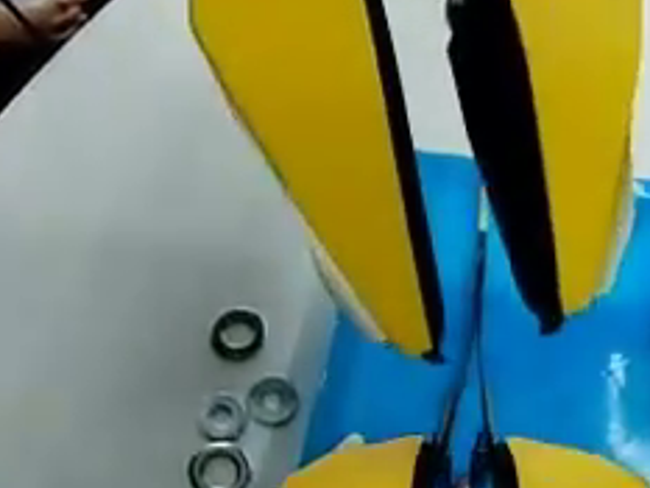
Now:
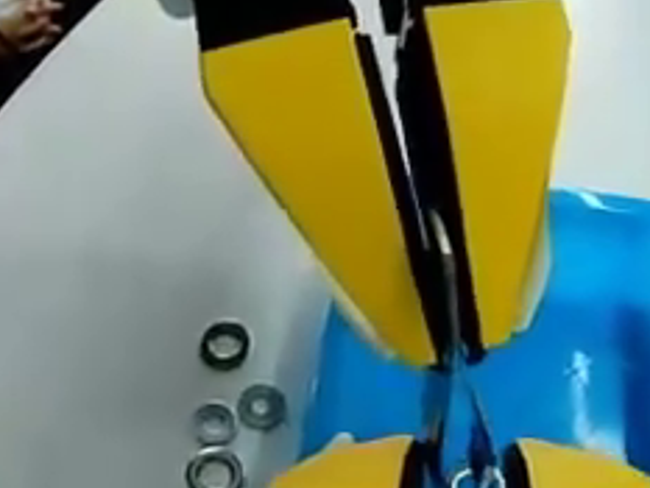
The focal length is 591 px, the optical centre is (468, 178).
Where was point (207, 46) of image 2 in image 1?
out of view
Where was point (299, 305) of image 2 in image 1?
[315, 295]
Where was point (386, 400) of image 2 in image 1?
[398, 399]
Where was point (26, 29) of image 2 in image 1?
[57, 18]
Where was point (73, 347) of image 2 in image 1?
[81, 332]
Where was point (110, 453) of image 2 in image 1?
[112, 444]
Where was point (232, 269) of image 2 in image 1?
[250, 255]
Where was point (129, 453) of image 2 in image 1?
[132, 445]
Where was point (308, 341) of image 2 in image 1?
[320, 333]
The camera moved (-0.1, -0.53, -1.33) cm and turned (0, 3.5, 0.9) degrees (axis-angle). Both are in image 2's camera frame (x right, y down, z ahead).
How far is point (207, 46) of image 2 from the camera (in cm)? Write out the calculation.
In image 1: out of view, so can't triangulate
Depth: about 7.2 cm
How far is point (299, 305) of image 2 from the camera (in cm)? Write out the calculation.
In image 1: (315, 295)
Lens distortion: too large to triangulate
Depth: about 20.9 cm
